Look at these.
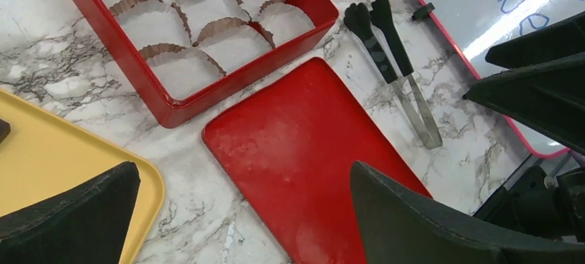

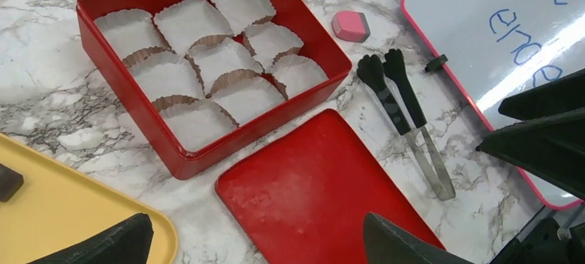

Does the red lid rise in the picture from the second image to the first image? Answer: yes
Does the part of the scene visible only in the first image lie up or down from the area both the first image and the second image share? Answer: down
